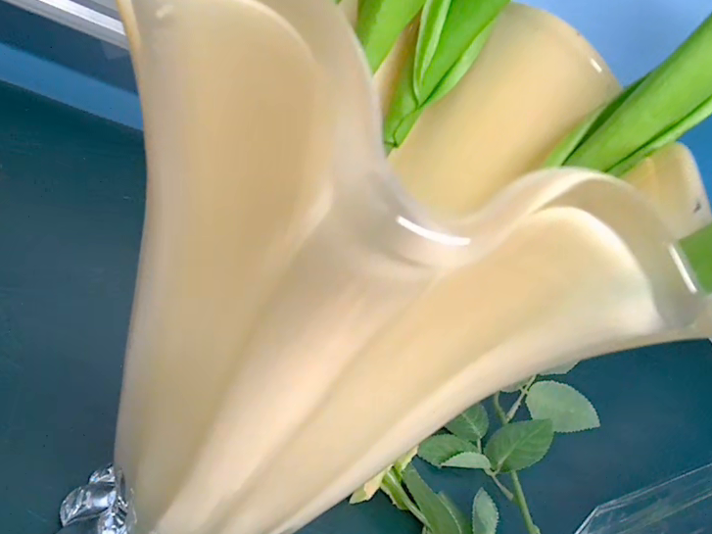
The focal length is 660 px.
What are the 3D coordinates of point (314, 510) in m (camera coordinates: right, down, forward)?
(-0.013, 0.070, 0.193)

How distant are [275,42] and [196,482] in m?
0.118

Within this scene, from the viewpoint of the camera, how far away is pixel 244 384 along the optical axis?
0.152m

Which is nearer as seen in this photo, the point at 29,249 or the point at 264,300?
the point at 264,300

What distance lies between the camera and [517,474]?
0.431 metres

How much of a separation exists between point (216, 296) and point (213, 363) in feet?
0.058

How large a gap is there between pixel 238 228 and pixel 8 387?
0.680ft

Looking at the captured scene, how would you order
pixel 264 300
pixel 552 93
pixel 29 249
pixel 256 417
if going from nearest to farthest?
1. pixel 264 300
2. pixel 256 417
3. pixel 552 93
4. pixel 29 249

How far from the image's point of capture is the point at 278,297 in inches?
5.26

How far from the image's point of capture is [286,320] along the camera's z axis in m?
0.136

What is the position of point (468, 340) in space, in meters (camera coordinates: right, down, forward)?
(0.023, 0.015, 0.142)

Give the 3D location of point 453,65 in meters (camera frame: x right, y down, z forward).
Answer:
(0.025, -0.050, 0.200)

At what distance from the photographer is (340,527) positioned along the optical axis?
1.062ft

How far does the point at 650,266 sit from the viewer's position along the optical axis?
0.422ft

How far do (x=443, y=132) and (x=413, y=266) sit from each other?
99 millimetres

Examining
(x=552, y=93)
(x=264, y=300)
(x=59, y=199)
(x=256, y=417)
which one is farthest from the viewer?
(x=59, y=199)

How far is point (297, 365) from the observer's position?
0.142 metres

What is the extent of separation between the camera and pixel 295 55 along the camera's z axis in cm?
11.4

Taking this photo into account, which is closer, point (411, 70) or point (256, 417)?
point (256, 417)

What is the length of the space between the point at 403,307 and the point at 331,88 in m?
0.038

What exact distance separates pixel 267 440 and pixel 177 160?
6.8 cm

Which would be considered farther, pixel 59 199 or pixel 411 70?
pixel 59 199

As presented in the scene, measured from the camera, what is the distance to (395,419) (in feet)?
0.528
